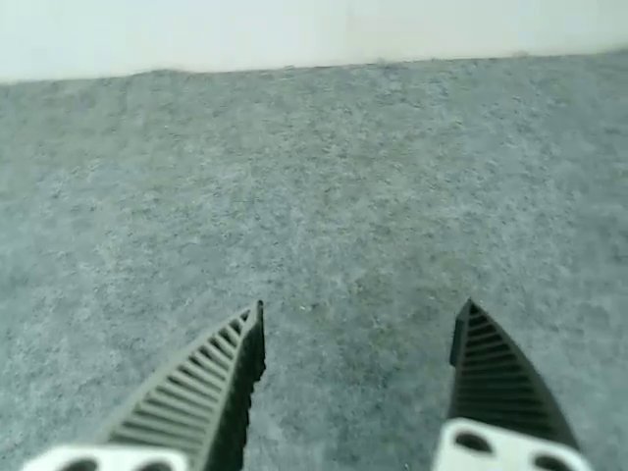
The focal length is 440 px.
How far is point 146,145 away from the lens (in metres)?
0.325

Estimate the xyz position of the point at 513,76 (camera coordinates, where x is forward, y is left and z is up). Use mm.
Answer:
(366, -166, 132)

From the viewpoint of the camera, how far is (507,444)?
71mm

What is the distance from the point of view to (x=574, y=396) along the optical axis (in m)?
0.228

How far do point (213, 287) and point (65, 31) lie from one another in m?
0.250

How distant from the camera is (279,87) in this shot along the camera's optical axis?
1.178 ft

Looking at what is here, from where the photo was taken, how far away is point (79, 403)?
22.7 centimetres

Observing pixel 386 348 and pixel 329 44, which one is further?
pixel 329 44

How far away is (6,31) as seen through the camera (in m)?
0.345

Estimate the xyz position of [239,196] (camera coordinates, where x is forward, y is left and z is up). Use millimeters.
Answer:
(299, 49, 27)

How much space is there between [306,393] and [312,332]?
0.033 m

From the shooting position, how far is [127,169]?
31.3 centimetres

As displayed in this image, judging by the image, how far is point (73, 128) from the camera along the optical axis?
33.5cm

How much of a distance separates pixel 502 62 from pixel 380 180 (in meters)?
0.173

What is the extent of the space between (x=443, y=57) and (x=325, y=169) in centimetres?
16.1

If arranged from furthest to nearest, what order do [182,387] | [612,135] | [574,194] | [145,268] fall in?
[612,135]
[574,194]
[145,268]
[182,387]

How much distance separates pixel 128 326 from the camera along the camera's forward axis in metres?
0.249

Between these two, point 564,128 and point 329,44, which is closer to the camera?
point 564,128

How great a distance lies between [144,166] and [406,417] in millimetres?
235

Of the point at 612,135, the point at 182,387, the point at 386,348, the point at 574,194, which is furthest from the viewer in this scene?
the point at 612,135

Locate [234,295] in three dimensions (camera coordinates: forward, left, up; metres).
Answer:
(0.259, 0.046, -0.035)

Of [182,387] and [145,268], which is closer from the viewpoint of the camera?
[182,387]

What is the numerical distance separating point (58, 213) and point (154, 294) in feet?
0.311
